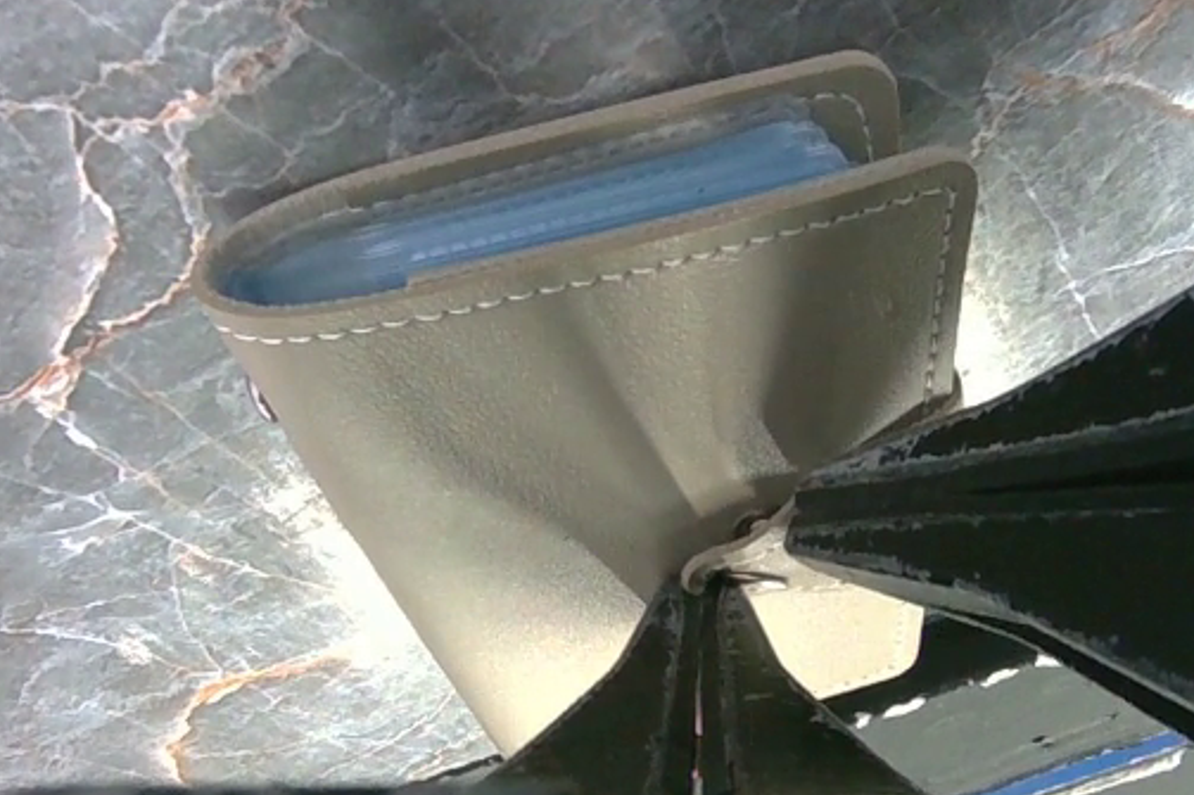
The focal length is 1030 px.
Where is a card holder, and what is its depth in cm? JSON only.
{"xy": [570, 402], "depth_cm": 11.7}
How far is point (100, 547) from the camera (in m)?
0.139
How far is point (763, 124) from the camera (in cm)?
10.6
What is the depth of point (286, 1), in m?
0.093
